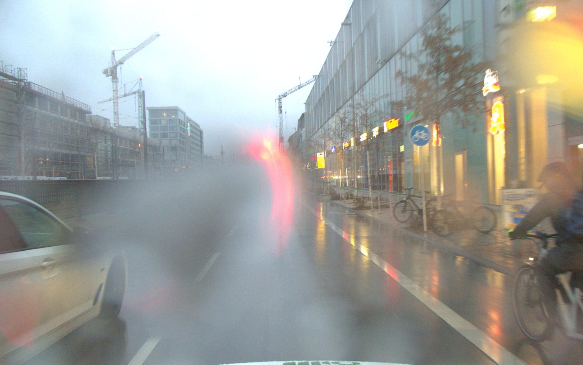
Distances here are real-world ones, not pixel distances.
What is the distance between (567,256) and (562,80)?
642 centimetres

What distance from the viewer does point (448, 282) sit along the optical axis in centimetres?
1347

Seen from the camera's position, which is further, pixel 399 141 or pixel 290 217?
pixel 290 217

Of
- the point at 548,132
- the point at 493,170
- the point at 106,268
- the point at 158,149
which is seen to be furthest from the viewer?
the point at 158,149

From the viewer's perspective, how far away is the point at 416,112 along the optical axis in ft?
45.7

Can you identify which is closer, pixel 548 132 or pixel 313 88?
pixel 548 132

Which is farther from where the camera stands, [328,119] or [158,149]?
[158,149]

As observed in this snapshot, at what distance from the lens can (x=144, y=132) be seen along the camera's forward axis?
158ft

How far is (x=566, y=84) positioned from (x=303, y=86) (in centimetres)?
3376

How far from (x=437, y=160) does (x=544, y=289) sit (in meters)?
9.55

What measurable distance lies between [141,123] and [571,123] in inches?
1620

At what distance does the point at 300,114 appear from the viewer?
42296 millimetres

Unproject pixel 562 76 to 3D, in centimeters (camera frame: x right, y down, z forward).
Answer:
(493, -182, 909)

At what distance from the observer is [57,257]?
13.4ft

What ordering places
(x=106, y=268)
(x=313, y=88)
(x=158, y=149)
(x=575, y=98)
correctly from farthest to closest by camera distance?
1. (x=158, y=149)
2. (x=313, y=88)
3. (x=575, y=98)
4. (x=106, y=268)

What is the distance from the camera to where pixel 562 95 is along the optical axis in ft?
46.1

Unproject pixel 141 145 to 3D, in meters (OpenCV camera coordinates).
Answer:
(-13.93, -2.91, 44.08)

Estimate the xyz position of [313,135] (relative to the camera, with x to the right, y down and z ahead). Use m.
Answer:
(1.48, -3.64, 42.47)

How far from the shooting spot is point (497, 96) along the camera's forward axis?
346 inches

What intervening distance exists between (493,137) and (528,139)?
8.82 meters

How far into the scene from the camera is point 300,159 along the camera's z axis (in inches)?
1677

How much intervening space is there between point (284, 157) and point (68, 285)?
126 ft

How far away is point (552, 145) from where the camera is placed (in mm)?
14680
